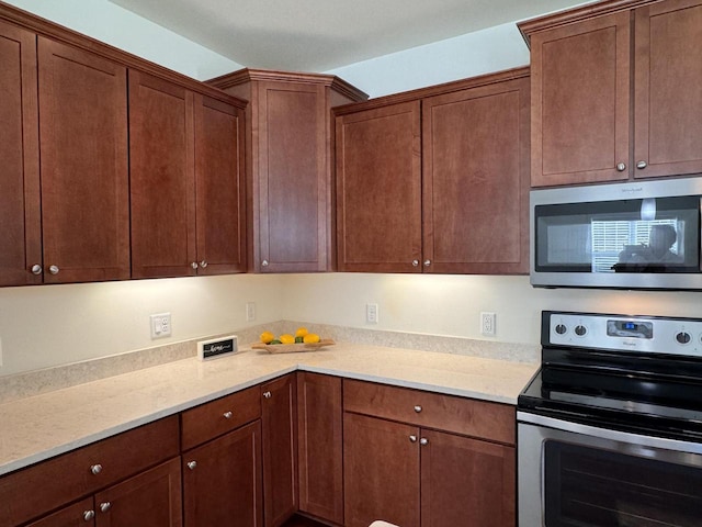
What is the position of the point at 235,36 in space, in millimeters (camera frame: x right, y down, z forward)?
(-625, -1224, 2387)

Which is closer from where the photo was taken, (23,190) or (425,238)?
(23,190)

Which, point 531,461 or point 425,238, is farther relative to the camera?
point 425,238

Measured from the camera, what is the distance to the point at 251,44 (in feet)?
8.13

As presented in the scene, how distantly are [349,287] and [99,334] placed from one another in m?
1.40

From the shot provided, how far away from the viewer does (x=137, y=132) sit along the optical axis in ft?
5.99

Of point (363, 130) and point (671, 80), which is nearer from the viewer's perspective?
point (671, 80)

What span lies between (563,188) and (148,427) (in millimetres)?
1820

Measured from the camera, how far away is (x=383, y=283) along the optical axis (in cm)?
267

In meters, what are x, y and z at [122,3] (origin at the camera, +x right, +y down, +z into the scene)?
(-1.07, -1.22, 2.07)

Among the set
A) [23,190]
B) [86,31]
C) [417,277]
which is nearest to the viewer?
[23,190]

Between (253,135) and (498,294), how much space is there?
4.98 ft

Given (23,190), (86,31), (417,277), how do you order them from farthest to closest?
(417,277) → (86,31) → (23,190)

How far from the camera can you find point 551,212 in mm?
1798

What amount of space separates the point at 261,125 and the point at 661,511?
230 cm

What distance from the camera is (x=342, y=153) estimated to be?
240 centimetres

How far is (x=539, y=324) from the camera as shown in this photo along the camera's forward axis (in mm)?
2184

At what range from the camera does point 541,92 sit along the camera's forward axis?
5.93 ft

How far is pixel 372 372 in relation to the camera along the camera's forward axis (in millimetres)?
2072

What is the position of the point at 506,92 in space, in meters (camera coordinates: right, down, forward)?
(0.69, -0.76, 1.97)

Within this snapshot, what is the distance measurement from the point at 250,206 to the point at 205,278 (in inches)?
20.6

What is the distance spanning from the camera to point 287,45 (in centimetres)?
249

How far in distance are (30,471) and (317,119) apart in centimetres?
192
